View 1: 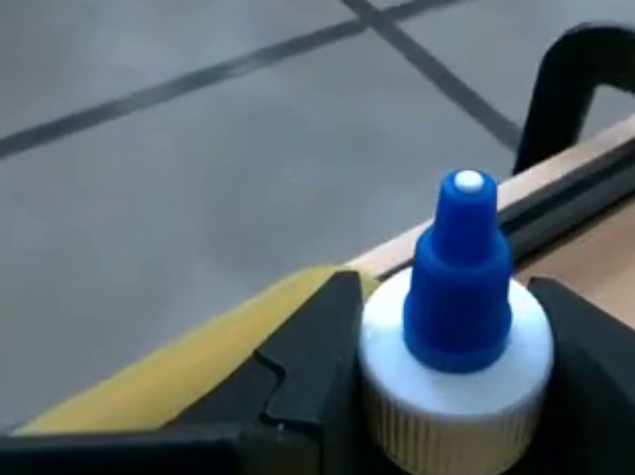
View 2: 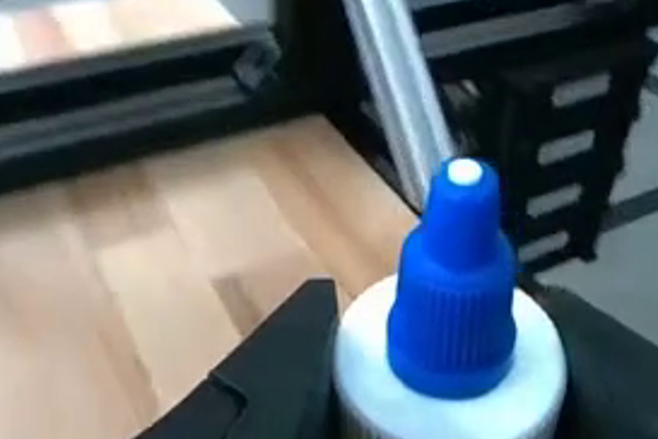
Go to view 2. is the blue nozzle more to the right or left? Right
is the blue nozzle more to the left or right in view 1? Right
